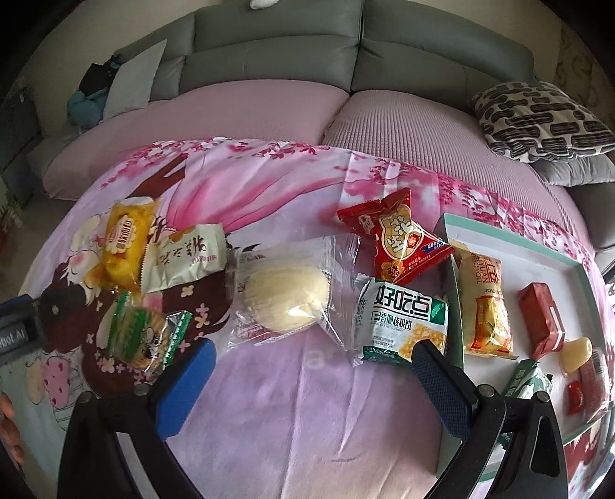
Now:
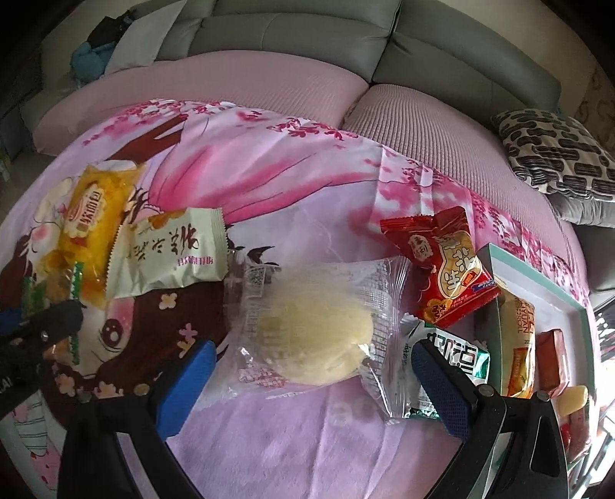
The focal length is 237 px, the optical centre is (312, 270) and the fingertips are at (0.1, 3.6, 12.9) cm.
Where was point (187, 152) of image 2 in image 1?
[191, 185]
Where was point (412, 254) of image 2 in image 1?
[364, 231]
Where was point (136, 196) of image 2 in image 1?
[156, 222]
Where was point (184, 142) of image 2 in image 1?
[188, 177]
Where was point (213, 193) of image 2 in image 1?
[215, 213]
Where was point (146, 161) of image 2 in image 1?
[160, 195]
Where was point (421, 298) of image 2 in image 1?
[375, 263]
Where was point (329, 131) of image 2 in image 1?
[304, 148]
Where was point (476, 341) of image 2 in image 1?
[435, 295]
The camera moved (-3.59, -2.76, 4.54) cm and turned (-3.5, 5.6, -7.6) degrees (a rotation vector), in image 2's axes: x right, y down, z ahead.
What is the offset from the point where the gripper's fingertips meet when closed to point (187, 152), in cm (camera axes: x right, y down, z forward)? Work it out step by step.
Match in image 1: (191, 185)
Lens distortion: too large to triangulate
Depth: about 18.1 cm
Right of the camera: about -11.8 cm
Down from the camera: about -11.2 cm
Offset = (right, down, depth) - fingertips = (-11.8, -11.2, 18.1) - (0.1, 3.6, 12.9) = (-11.9, -14.8, 5.2) cm
If I closed now, would that point be between the fingertips? no
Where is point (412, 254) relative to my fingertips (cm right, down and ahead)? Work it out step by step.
Match in image 1: (364, 231)
Lens distortion: small
Corrected for the turn = (364, 231) rotated by (3.5, -5.6, 7.6) degrees = (346, 223)
Shift in x = 346 - 412 = -66 px
Pixels from centre = 346 - 312 = 34 px
Depth = (focal length * move right - pixels from centre * move ahead) / shift = (237 * (-3.59) - 34 * 4.54) / (-66) = (-850.83 - 154.36) / (-66) = -1005.19 / (-66) = 15.2 cm
Right of the camera: about 6.9 cm
Down from the camera: about -1.1 cm
Offset = (right, down, depth) - fingertips = (6.9, -1.1, 15.2) - (0.1, 3.6, 12.9) = (6.8, -4.7, 2.3) cm
If I closed now, would that point be between the fingertips? no
